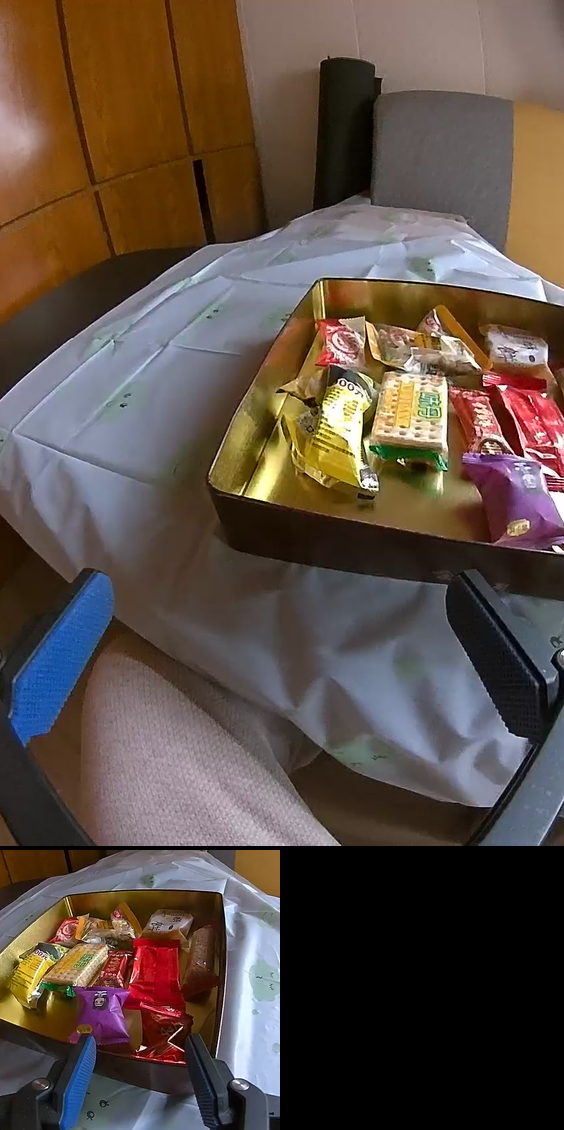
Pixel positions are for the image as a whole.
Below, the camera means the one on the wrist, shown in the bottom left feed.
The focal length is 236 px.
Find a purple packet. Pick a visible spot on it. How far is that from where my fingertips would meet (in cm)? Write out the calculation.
Where the fingertips would meet: pixel (140, 1040), depth ≈ 12.9 cm
Purple packet: pixel (102, 1013), depth ≈ 20.2 cm
Forward = object depth − fingertip depth = 20.2 − 12.9 = 7.3 cm
Right of the fingertips ≈ -3.3 cm
Down from the fingertips ≈ -0.4 cm
Distance = √(forward² + right² + down²) = √(7.3² + (-3.3)² + (-0.4)²) = 8.0 cm
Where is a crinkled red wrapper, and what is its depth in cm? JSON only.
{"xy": [164, 1030], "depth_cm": 18.9}
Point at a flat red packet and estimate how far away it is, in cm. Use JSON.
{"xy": [156, 965], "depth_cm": 27.7}
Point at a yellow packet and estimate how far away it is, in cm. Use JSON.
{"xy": [29, 973], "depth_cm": 26.5}
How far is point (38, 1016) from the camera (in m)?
0.260
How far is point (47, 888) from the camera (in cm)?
61.4
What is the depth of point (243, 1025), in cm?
21.5
